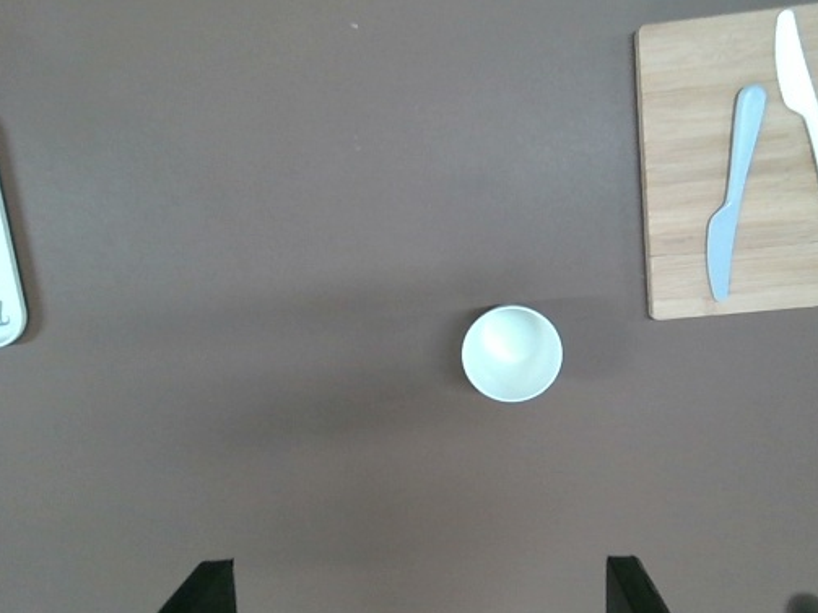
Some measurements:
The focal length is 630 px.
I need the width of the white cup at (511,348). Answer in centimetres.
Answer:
7.8 cm
